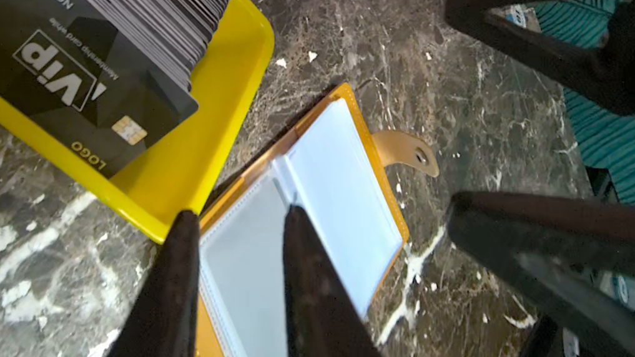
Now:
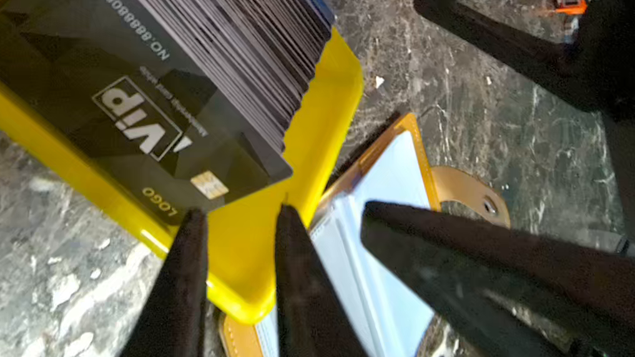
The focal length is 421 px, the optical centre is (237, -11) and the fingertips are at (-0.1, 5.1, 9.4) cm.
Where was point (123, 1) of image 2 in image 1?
out of view
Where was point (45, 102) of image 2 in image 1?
out of view
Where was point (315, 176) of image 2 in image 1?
[230, 120]
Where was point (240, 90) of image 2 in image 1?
[143, 35]
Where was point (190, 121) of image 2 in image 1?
[101, 67]
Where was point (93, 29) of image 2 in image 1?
out of view
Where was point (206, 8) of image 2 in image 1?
out of view
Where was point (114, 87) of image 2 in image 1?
[30, 41]
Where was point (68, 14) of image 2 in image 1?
out of view
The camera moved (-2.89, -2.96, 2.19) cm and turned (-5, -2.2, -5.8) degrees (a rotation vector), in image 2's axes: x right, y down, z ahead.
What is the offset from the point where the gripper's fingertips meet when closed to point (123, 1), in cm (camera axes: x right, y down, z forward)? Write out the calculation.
Match in image 1: out of view, so can't triangulate
Estimated depth ≈ 10.9 cm
Right of the camera = (x − centre x) × depth ÷ focal length = (123 − 237) × 10.9 ÷ 421 = -3.0 cm
Down from the camera = (y − centre y) × depth ÷ focal length = (1 − (-11)) × 10.9 ÷ 421 = 0.3 cm
Offset = (right, down, depth) − fingertips = (-3.0, 0.3, 10.9) − (-0.1, 5.1, 9.4) = (-2.9, -4.8, 1.5) cm
Between the fingers? no
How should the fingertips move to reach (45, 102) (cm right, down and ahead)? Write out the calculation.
Match in image 1: out of view, so can't triangulate
Estimated depth ≈ 12.9 cm
Right of the camera ≈ -5.9 cm
Down from the camera ≈ 3.2 cm
Offset = (right, down, depth) − fingertips = (-5.9, 3.2, 12.9) − (-0.1, 5.1, 9.4) = (-5.8, -1.9, 3.5) cm
Between the fingers? no
